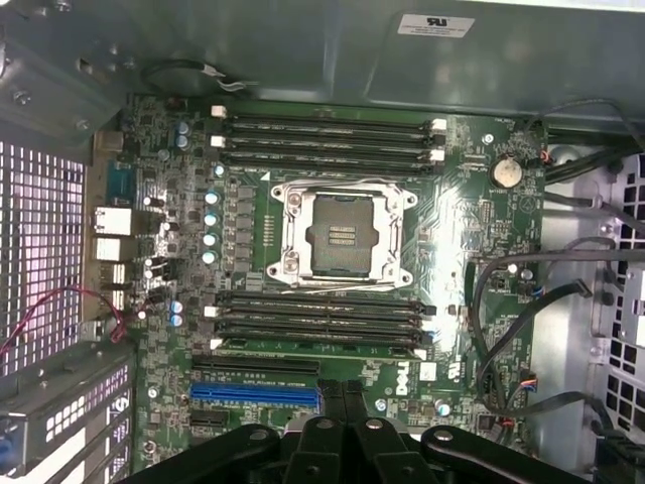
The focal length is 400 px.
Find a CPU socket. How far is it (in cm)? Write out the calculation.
Pixel: (341, 227)
Endpoints: (282, 232), (402, 237)
Size in pixels = √((402 - 282)² + (237 - 232)²) = 120 px
Actual size ≈ 8.4 cm
Depth = focal length · actual size / size in pixels = 400 · 8.4 / 120 = 28.0 cm
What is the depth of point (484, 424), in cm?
28.8
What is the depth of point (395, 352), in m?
0.26
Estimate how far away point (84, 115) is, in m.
0.21
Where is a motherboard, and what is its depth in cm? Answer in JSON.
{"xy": [314, 236], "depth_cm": 28.0}
